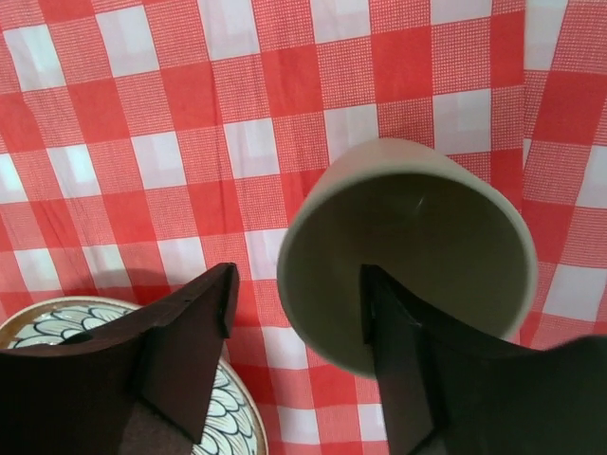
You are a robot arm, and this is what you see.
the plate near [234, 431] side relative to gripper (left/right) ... left
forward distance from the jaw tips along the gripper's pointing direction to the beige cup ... 2.2 inches
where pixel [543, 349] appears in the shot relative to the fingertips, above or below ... below
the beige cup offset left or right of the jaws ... right 1.9 inches
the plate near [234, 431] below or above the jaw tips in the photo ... below
